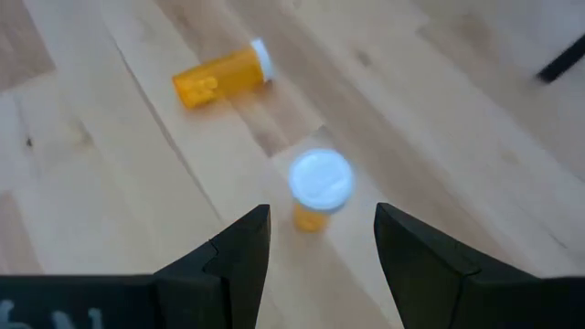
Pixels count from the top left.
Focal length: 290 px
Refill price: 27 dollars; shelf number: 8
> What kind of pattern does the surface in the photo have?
It has a pale wood grain made up of planks in lighter and darker tan shades.
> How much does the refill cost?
27 dollars
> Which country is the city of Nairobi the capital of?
Nairobi is the capital of Kenya.
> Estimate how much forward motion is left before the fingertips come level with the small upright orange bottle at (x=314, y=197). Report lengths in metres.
0.007 metres.
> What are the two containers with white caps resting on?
A wooden surface
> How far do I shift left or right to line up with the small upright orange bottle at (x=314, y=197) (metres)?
0.003 metres left.
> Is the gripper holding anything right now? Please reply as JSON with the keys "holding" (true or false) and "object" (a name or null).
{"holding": false, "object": null}
